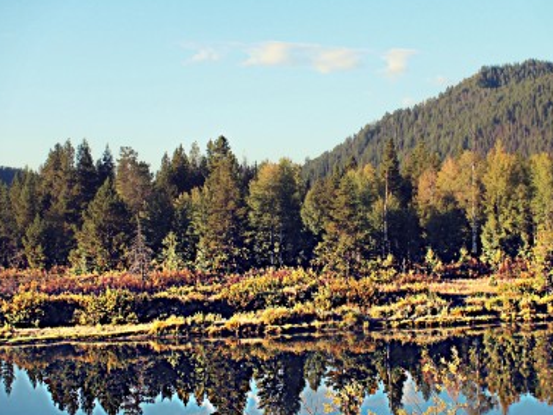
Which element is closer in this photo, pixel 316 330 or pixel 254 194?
pixel 316 330

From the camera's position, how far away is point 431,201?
66.9 m

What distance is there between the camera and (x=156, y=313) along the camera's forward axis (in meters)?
43.0

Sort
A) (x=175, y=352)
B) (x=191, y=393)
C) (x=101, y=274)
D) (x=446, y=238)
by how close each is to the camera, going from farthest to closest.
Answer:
(x=446, y=238) > (x=101, y=274) > (x=175, y=352) > (x=191, y=393)

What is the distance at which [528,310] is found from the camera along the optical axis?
42011 millimetres

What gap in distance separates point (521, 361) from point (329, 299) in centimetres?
1612

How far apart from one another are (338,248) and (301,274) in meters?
3.94

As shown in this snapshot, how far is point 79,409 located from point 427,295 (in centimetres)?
2542

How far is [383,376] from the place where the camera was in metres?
28.9

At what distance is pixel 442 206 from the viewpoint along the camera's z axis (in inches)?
2601

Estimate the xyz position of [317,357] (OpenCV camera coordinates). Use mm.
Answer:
(1836, 6647, 33277)

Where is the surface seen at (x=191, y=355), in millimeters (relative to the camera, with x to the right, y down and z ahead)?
(-3891, 6790, 34487)

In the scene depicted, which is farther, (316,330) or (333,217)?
(333,217)

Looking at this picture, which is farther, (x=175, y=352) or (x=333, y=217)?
(x=333, y=217)

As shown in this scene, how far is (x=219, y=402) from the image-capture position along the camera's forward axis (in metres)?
26.2

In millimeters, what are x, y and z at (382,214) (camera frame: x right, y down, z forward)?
(8843, 613, 62097)

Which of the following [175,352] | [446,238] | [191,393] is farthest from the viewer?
[446,238]

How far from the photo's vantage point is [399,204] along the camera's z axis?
214 ft

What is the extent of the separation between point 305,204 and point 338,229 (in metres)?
9.96

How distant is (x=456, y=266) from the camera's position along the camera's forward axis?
60.4 m

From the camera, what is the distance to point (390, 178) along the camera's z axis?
69142 mm

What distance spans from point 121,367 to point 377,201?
36088mm

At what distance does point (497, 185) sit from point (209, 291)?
31.3 metres
